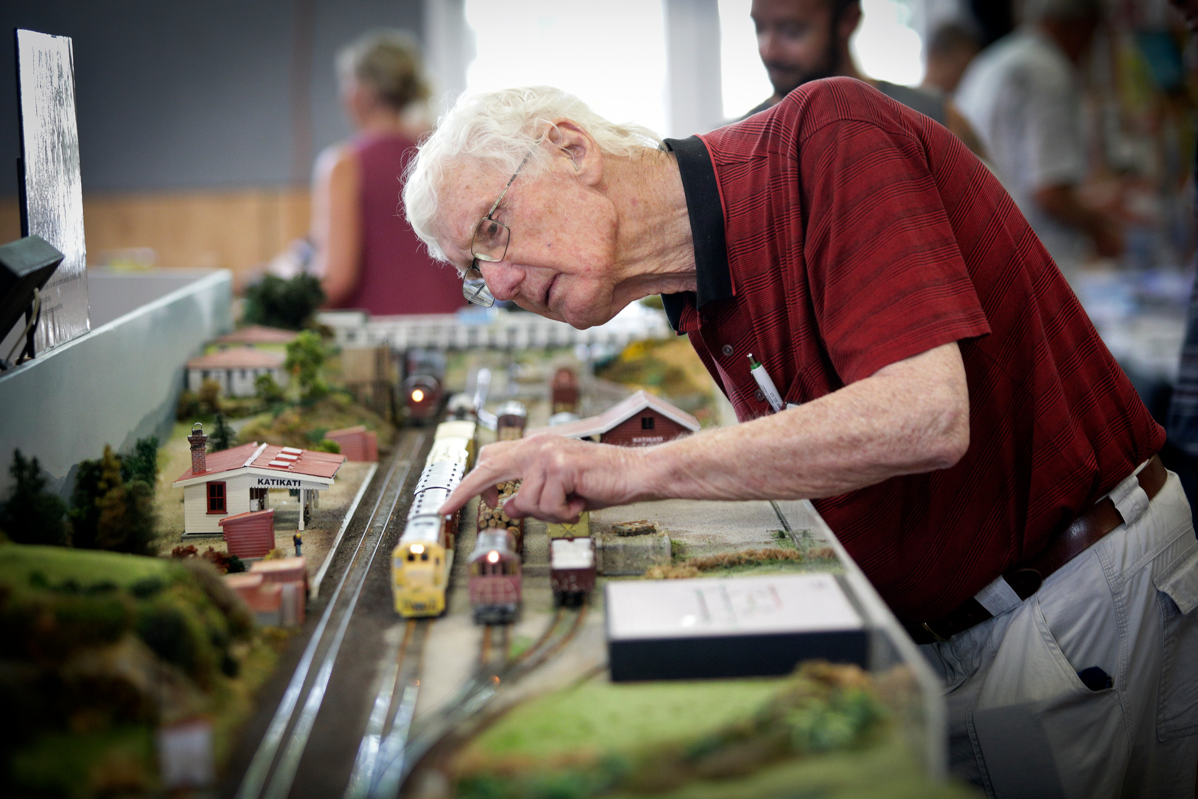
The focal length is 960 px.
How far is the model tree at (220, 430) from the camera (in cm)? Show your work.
Edge pixels: (222, 413), (222, 450)
Actual span ≈ 9.3 cm
Apparent span = 450 - 413 = 37 px
Distance = focal length × actual span / apparent span = 960 × 9.3 / 37 = 241.3 cm
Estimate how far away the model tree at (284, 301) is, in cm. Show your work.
Edge pixels: (246, 298), (324, 298)
Actual span ≈ 31.6 cm
Apparent span = 324 - 246 = 78 px
Distance = focal length × actual span / apparent span = 960 × 31.6 / 78 = 388.9 cm
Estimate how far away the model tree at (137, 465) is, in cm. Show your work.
Edge pixels: (152, 435), (152, 489)
Actual span ≈ 11.6 cm
Apparent span = 489 - 435 = 54 px
Distance = focal length × actual span / apparent span = 960 × 11.6 / 54 = 206.2 cm
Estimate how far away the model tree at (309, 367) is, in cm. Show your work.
Edge pixels: (305, 330), (307, 405)
Actual span ≈ 24.3 cm
Apparent span = √((307 - 305)² + (405 - 330)²) = 75 px
Distance = focal length × actual span / apparent span = 960 × 24.3 / 75 = 311.0 cm
